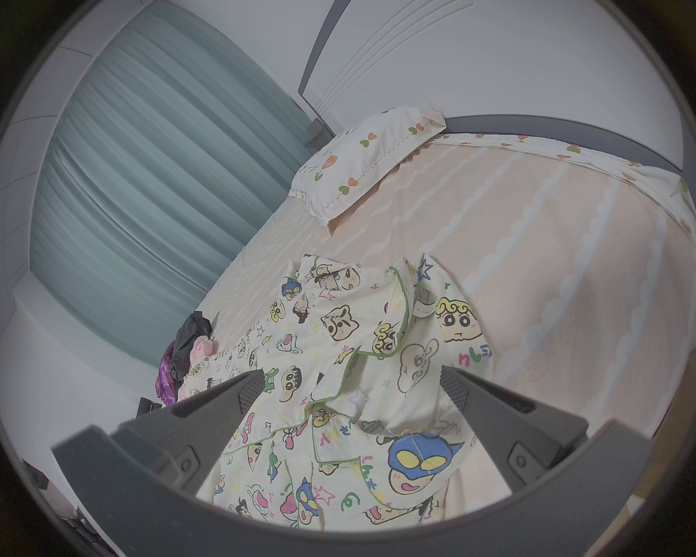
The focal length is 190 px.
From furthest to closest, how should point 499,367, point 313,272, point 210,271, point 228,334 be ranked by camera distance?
point 210,271 > point 228,334 > point 313,272 > point 499,367

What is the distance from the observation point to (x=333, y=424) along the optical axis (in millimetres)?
145

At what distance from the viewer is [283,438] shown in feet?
0.563

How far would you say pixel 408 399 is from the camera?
0.123m

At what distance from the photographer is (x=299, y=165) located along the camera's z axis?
132.5 cm

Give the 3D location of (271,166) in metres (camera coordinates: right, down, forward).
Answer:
(-0.579, -0.854, 1.242)

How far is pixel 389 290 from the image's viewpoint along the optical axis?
0.618 ft

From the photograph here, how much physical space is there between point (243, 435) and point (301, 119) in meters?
1.746

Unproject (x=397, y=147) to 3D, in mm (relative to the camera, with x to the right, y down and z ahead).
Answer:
(117, -306, 372)

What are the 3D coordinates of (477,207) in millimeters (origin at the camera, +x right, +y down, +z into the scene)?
(168, -92, 202)

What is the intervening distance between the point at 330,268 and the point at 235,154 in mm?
1425

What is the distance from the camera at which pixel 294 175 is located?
1347 millimetres

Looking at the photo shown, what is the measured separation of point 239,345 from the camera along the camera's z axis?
380mm

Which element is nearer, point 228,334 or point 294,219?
point 228,334

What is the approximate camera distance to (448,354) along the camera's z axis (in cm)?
12.5

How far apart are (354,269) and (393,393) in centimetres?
12.8

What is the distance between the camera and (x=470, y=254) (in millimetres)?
180

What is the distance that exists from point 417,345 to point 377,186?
36.2 cm

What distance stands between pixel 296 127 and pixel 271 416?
5.498ft

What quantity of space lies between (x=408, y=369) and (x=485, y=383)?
3.73 inches

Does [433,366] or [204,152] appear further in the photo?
[204,152]

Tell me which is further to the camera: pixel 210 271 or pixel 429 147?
pixel 210 271

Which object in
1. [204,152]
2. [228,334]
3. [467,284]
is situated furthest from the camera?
[204,152]
